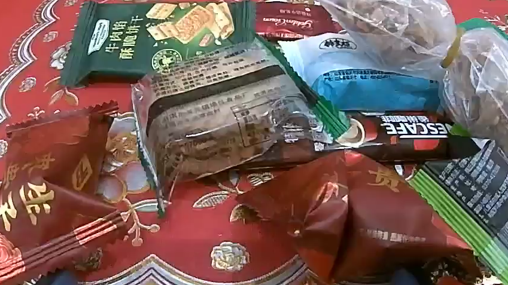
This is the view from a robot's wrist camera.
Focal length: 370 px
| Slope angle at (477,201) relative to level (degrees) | 44 |
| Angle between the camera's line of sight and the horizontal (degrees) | 51 |
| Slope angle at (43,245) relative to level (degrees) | 36 |
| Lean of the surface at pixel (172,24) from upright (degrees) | 76 |
